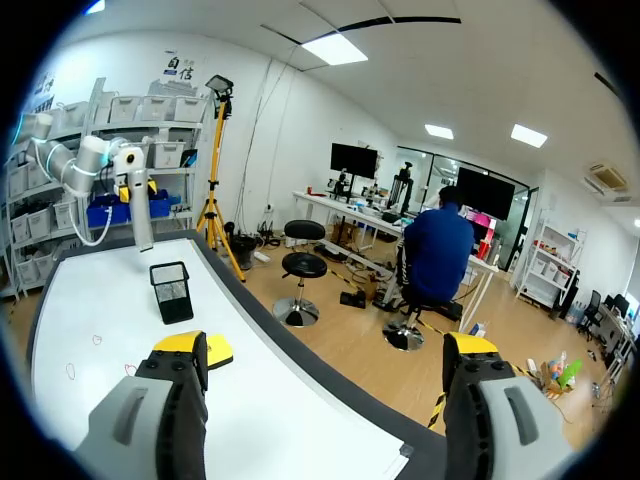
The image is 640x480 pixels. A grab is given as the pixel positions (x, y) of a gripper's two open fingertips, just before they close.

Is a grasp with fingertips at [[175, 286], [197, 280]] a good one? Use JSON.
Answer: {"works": true}

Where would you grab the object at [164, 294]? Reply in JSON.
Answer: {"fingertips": [[152, 301], [193, 290]]}

